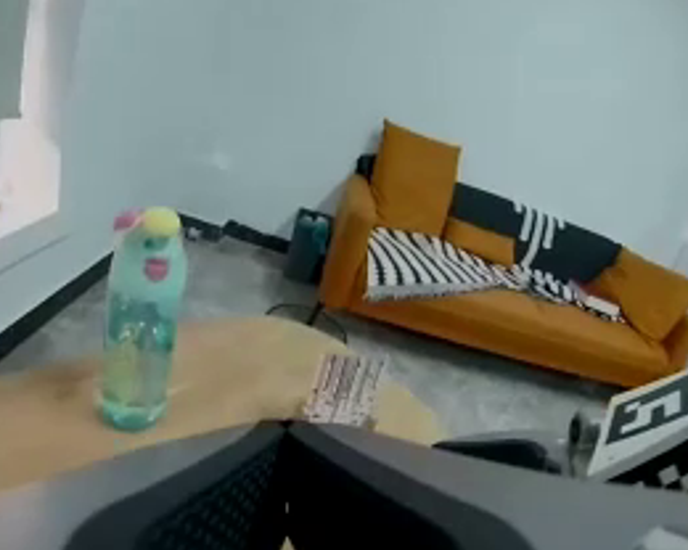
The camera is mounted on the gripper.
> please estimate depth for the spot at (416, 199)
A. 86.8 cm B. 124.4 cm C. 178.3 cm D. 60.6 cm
C
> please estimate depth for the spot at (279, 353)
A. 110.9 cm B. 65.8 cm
B
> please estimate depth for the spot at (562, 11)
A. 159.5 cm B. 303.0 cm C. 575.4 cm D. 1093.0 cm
A
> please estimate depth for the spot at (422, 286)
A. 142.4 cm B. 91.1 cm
A
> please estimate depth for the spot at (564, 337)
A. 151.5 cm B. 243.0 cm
A
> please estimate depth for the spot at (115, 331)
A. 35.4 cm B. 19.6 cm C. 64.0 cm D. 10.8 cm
A
